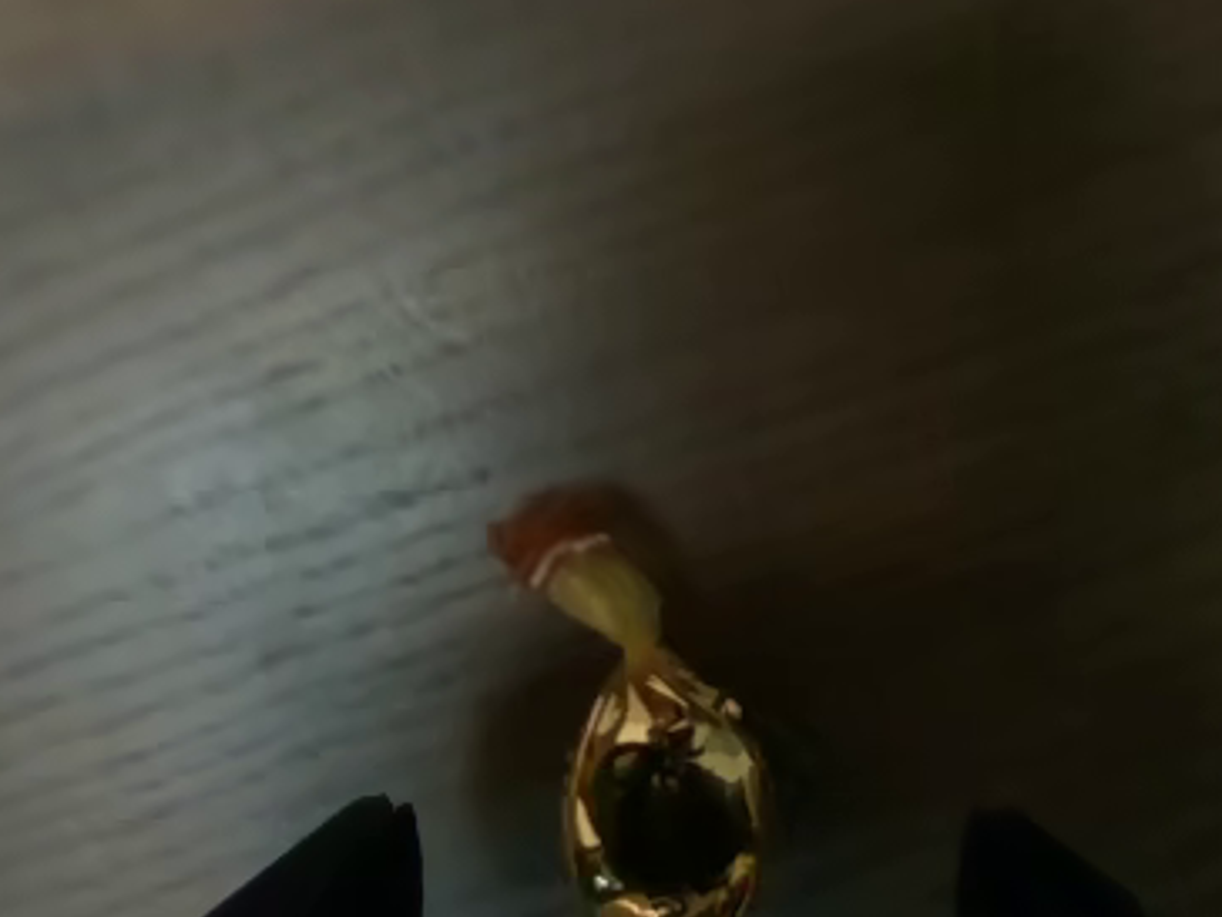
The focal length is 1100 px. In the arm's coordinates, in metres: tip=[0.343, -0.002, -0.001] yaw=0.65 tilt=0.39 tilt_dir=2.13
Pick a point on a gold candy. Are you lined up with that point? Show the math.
Gold candy: at (666, 804)
Where the gripper would land: (705, 798)
Offset right in the picture ≈ -0.004 m
Offset up in the picture ≈ -0.001 m
Picture right, in the arm's axes = (cos(yaw), sin(yaw)) = (cos(0.65), sin(0.65)) = (0.796, 0.605)
Picture up, in the arm's axes = (-sin(yaw), cos(yaw)) = (-0.605, 0.796)
Move = offset right × picture right + offset up × picture up = -0.004 × (0.796, 0.605) + (-0.001) × (-0.605, 0.796) = (-0.003, -0.003) m
Goal = tip + move = (0.343, -0.002) + (-0.003, -0.003) = (0.340, -0.005) m
Length of the move = √((-0.003)² + (-0.003)²) = 0.004 m
Lined up (within 0.02 m)? 0.004 < 0.02, so yes
